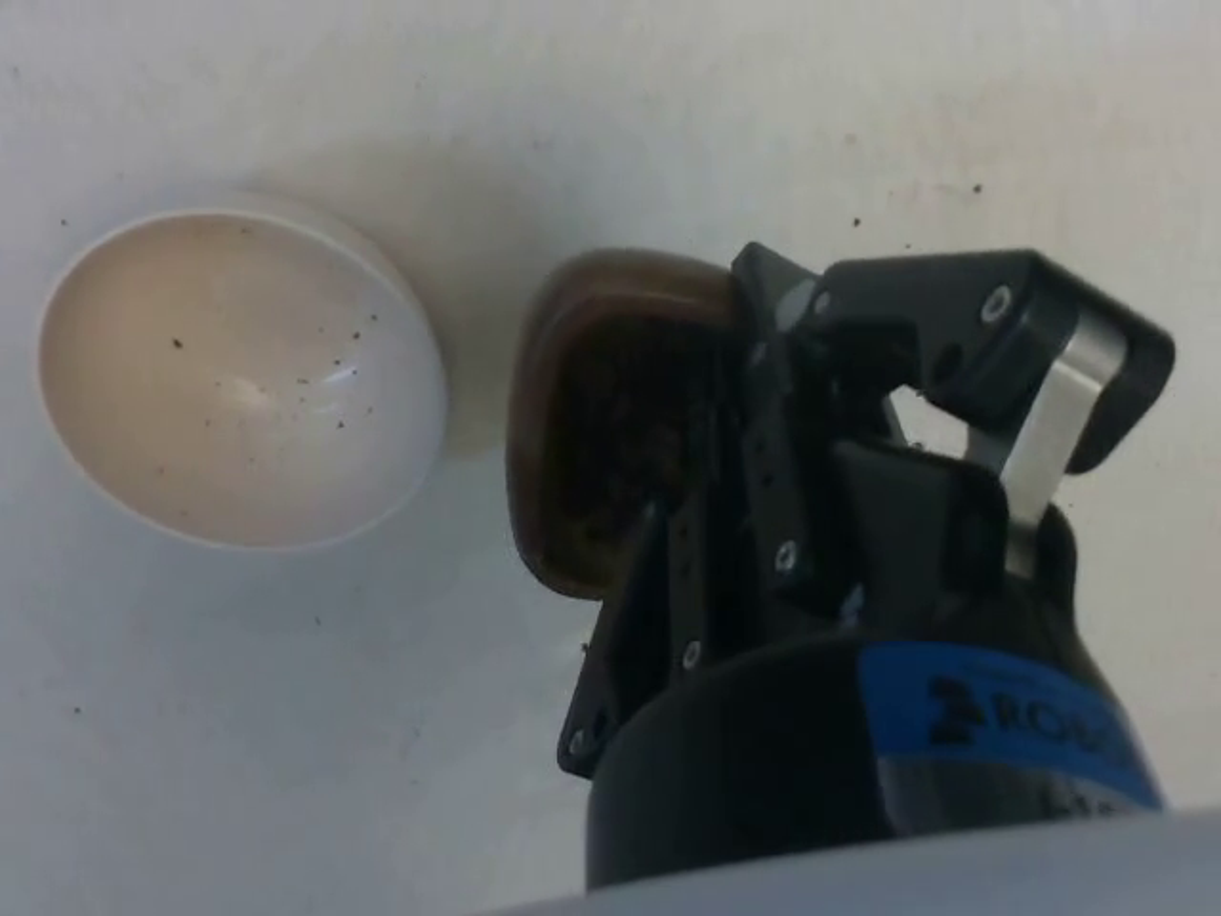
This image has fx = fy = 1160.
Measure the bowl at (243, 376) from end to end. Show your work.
Physical size ≈ 11.5 cm
Edges: (39, 370), (443, 370)
Apparent size = 443 - 39 = 404 px
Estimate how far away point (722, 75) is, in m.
0.354
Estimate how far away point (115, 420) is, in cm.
37.2
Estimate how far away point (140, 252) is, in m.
0.346
